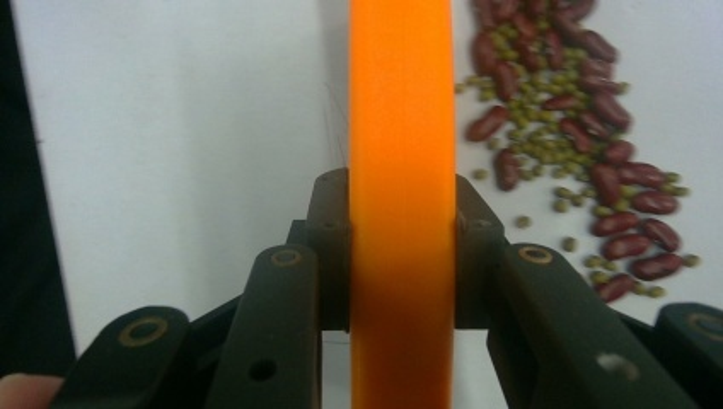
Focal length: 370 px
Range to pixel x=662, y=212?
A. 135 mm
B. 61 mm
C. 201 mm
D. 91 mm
A. 135 mm
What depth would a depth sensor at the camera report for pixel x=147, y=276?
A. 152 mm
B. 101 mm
A. 152 mm
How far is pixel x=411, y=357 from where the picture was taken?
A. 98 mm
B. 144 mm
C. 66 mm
C. 66 mm
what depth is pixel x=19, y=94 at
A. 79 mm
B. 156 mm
B. 156 mm
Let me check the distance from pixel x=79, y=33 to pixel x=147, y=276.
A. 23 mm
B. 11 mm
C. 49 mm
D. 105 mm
D. 105 mm
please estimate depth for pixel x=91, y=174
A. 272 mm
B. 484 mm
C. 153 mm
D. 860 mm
C. 153 mm
